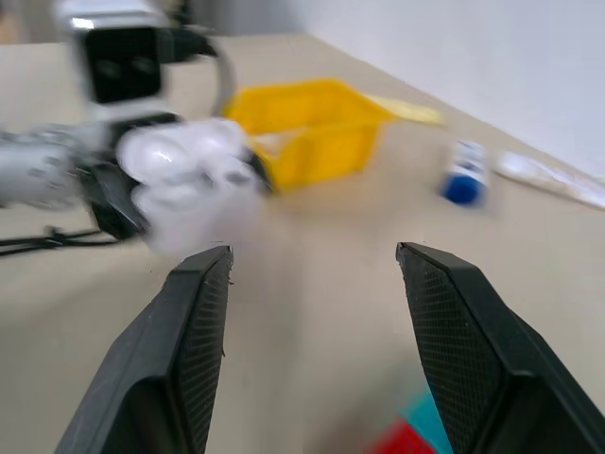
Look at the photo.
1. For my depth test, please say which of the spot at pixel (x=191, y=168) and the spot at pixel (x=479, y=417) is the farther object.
the spot at pixel (x=191, y=168)
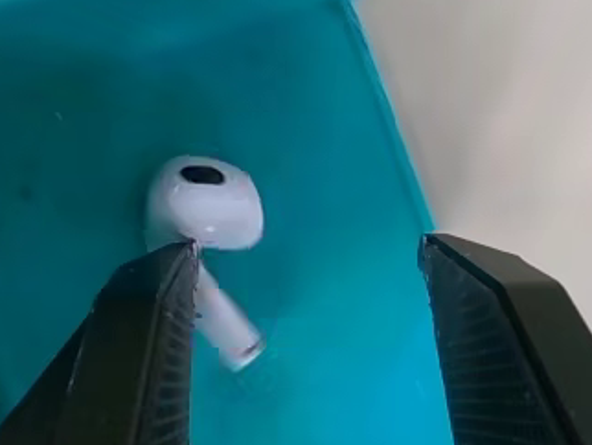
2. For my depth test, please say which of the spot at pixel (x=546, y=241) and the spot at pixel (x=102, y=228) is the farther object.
the spot at pixel (x=546, y=241)
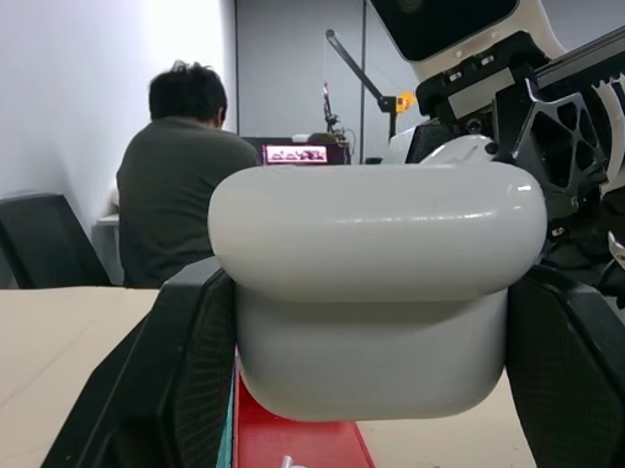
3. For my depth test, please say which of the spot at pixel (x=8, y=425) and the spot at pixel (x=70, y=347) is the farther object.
the spot at pixel (x=70, y=347)
